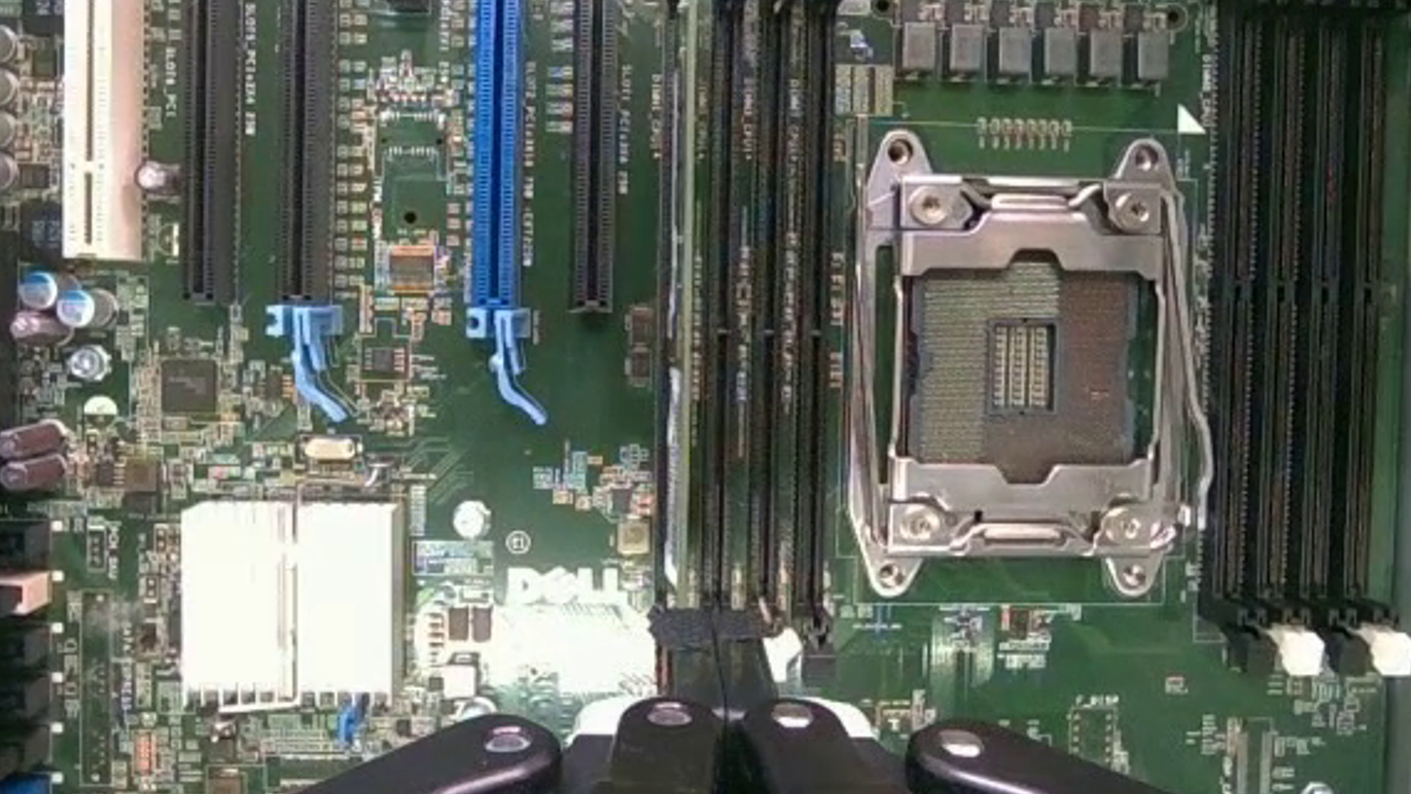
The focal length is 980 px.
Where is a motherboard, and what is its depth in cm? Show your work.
Pixel: (598, 182)
Edges: (21, 310), (1399, 310)
Apparent size = 1399 - 21 = 1378 px
Physical size ~ 30.6 cm
Depth = focal length * physical size / apparent size = 980 * 30.6 / 1378 = 21.8 cm
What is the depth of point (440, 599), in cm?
21.6
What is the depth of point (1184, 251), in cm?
22.0
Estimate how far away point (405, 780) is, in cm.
9.1
